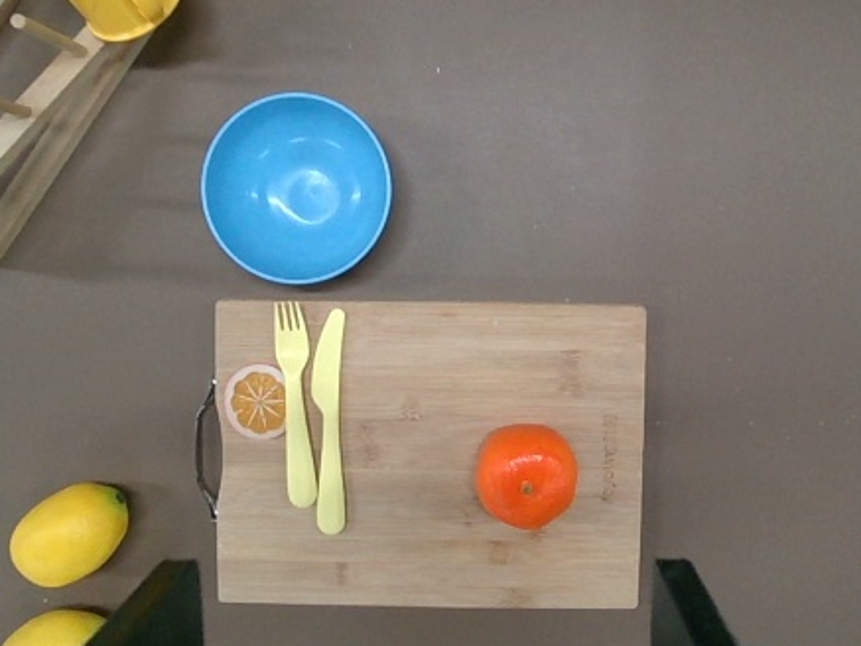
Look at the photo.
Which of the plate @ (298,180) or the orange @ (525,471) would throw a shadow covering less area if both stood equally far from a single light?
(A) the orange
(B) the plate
(A) the orange
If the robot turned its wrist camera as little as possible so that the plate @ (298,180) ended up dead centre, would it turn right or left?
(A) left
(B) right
(A) left
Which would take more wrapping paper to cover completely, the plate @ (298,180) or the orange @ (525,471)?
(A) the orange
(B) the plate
(B) the plate
